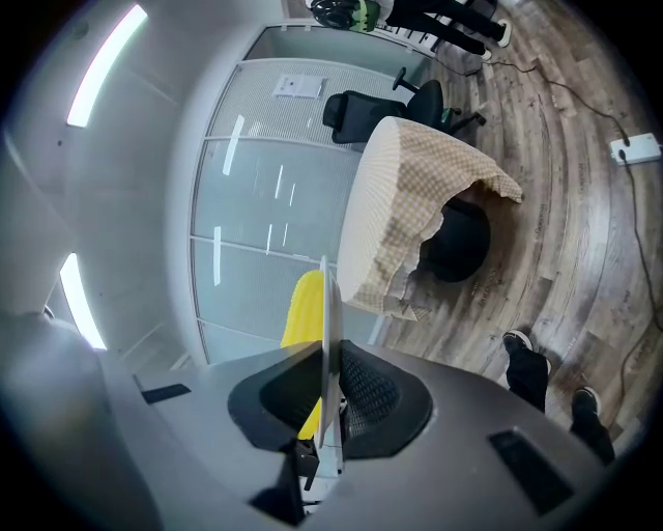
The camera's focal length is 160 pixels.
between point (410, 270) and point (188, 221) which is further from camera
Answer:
point (188, 221)
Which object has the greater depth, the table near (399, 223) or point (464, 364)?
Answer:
point (464, 364)
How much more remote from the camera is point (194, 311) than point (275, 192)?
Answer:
0.28 meters
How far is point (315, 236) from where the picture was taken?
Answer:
1.45 meters
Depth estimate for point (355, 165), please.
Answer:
1.28 meters
